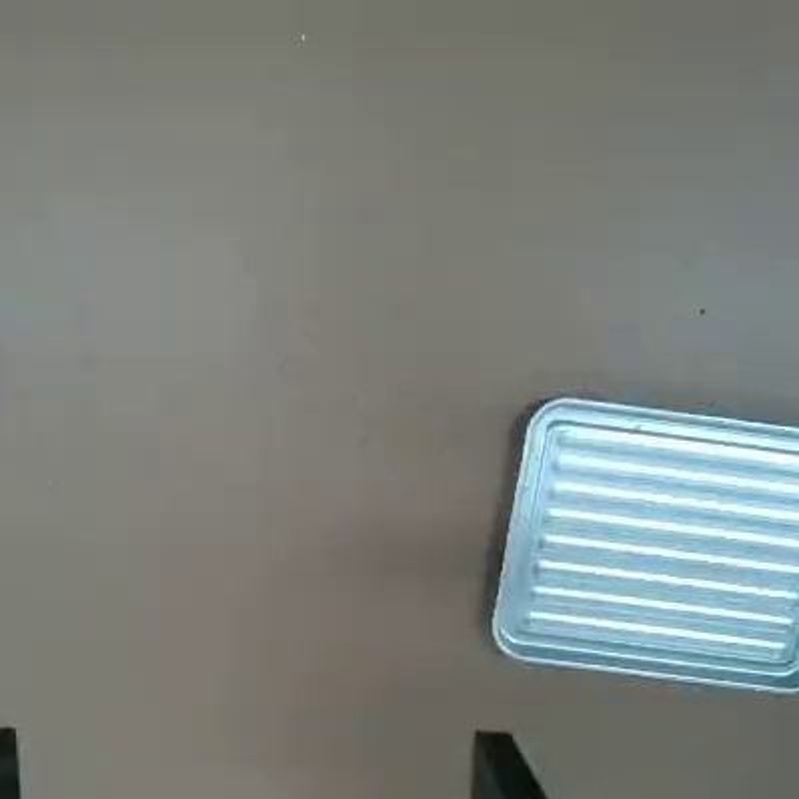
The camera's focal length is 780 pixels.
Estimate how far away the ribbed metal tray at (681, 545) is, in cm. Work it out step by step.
Real size ≈ 19.9 cm
Edge pixels: (669, 677), (704, 417)
Apparent size = √((704 - 669)² + (677 - 417)²) = 262 px
Distance = focal length × real size / apparent size = 780 × 19.9 / 262 = 59.2 cm
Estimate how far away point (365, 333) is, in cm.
55.7
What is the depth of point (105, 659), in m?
0.608
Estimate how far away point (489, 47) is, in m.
0.519
